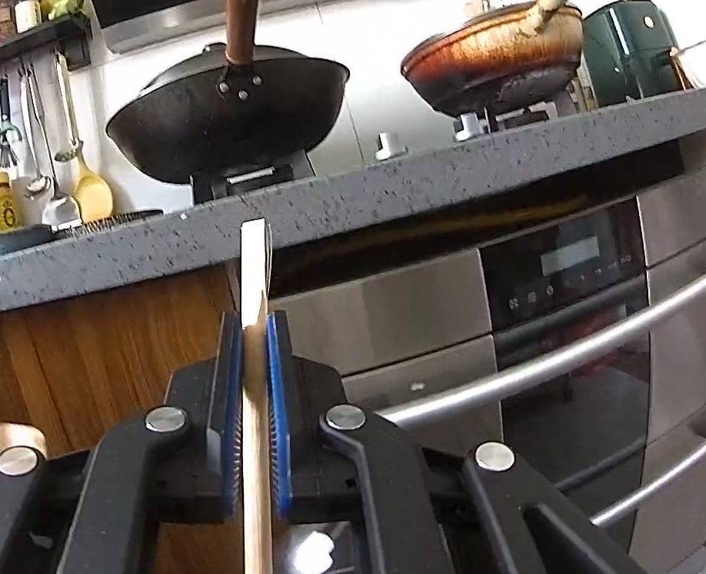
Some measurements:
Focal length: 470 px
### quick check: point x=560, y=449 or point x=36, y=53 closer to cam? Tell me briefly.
Closer: point x=560, y=449

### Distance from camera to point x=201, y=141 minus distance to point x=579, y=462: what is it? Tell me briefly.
2.9 inches behind.

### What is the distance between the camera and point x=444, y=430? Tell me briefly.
I'd estimate 16.0 inches.

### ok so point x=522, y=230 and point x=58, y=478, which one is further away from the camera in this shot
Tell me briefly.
Point x=522, y=230, I'd say.

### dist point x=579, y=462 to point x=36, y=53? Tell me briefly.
Around 45.8 inches.

